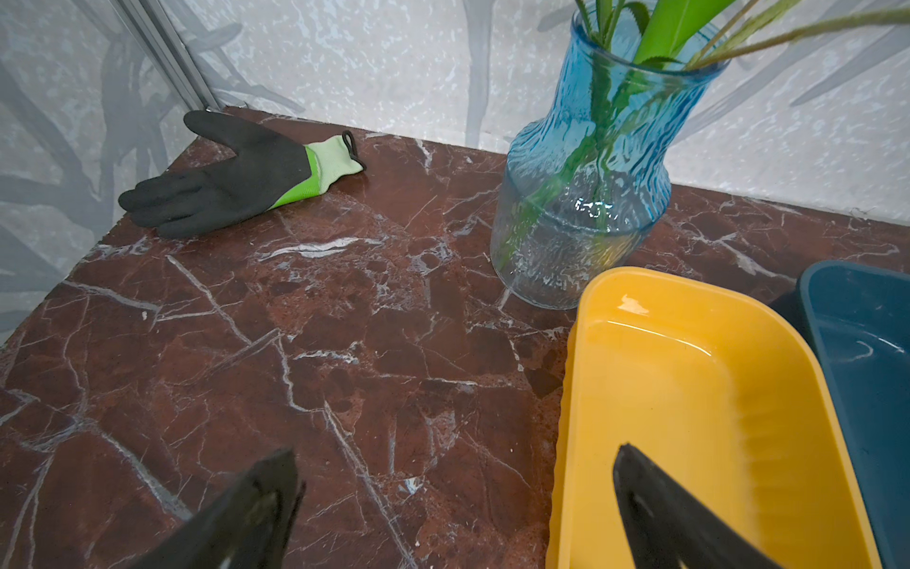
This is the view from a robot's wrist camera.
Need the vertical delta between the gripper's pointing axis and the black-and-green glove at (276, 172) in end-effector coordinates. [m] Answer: Nudge it 0.029 m up.
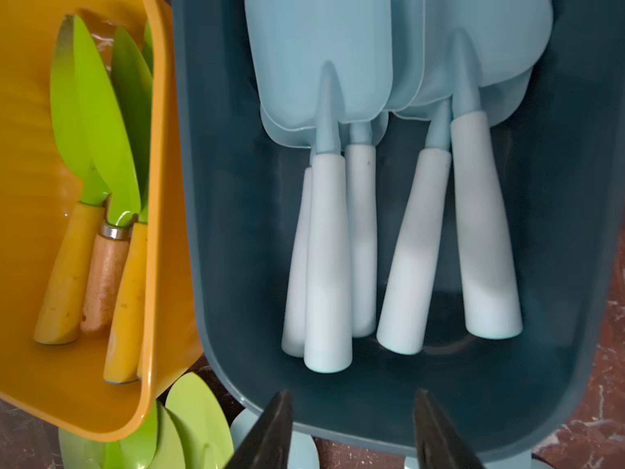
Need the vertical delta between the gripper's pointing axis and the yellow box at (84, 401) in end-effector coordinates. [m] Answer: Nudge it 0.076 m down.
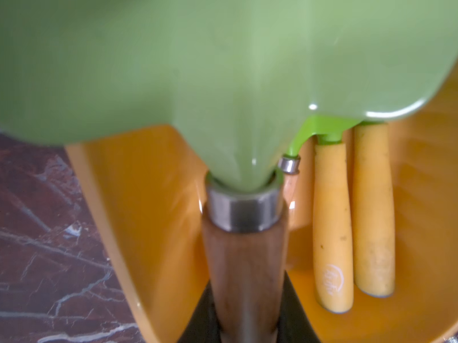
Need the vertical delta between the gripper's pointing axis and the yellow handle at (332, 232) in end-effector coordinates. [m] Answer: Nudge it 0.008 m up.
